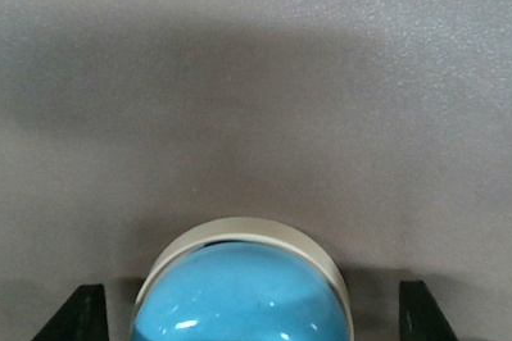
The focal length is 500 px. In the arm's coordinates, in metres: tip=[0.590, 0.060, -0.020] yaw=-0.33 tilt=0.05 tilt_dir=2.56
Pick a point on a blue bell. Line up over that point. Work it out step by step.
Blue bell: pixel (241, 333)
Where the gripper would land: (252, 291)
Gap right in the image: about 0.002 m
Gap up in the image: about 0.011 m (as if seen from straight overhead; perspective puts the point's pixel below the landing spot)
Image right, in the arm's axes = (cos(yaw), sin(yaw)) = (cos(-0.33), sin(-0.33)) = (0.946, -0.324)
Image up, in the arm's axes = (-sin(yaw), cos(yaw)) = (0.324, 0.946)
Move = gap right * image right + gap up * image up = 0.002 * (0.946, -0.324) + 0.011 * (0.324, 0.946) = (0.005, 0.010) m
Target = tip + move = (0.590, 0.060) + (0.005, 0.010) = (0.595, 0.070) m
Distance to move = sqrt(0.005^2 + 0.010^2) = 0.011 m
Lined up to begin with (within 0.02 m)? 0.011 < 0.02, so yes
